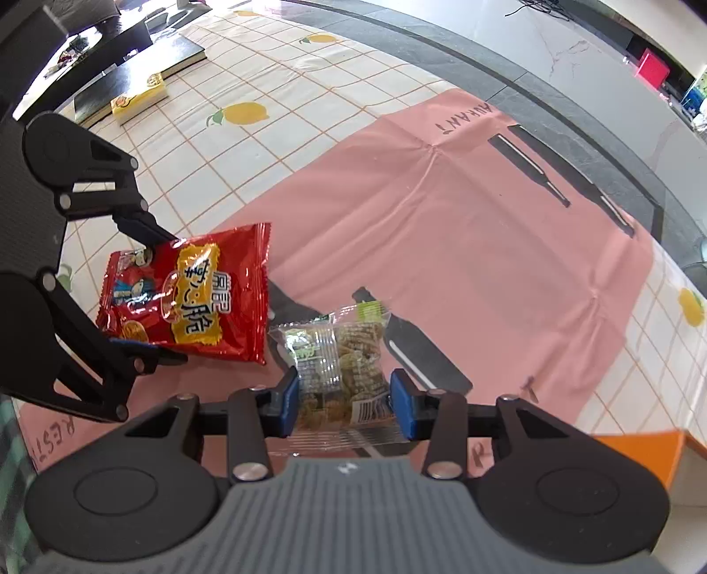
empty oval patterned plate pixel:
No empty oval patterned plate visible
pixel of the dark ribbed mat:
Not visible
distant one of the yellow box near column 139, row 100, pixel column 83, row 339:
The yellow box near column 139, row 100
